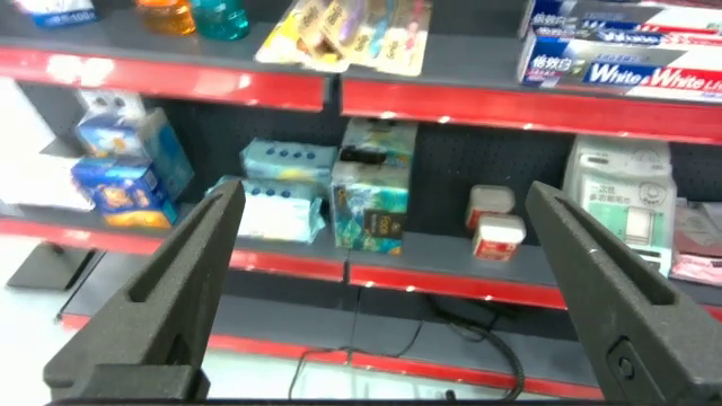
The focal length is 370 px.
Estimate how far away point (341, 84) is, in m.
0.452
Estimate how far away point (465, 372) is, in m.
0.946
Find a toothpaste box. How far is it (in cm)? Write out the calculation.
Position in the image: (640, 63)
Edges: (619, 94), (623, 31)
Size in the image = sqrt((623 - 619)^2 + (94 - 31)^2) = 63 px
Physical size: about 6.6 cm
Depth = focal length * physical size / size in the image = 370 * 6.6 / 63 = 38.8 cm
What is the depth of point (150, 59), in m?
0.457
